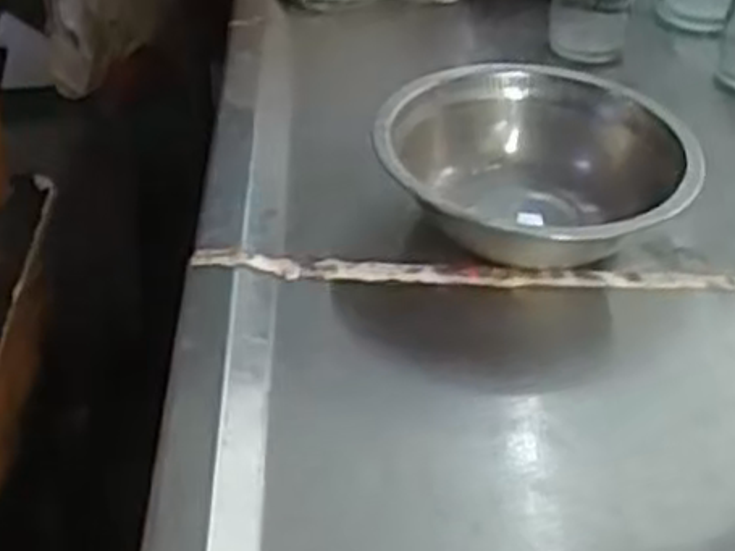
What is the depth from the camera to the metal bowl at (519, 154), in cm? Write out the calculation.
Edge pixels: (381, 164), (706, 164)
Real span parallel to the image plane ≈ 17.3 cm
Apparent span = 706 - 381 = 325 px
Focal length ≈ 1150 px
Depth = focal length · real span / apparent span = 1150 · 17.3 / 325 = 61.2 cm
